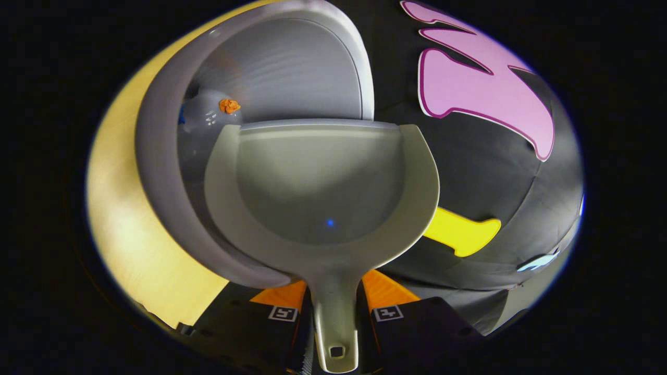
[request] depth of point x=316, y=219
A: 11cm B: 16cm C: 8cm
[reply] B: 16cm
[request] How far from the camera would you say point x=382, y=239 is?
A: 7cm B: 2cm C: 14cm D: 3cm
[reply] C: 14cm
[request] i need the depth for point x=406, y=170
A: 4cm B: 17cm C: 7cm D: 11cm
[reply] B: 17cm
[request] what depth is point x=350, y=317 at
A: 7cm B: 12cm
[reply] A: 7cm
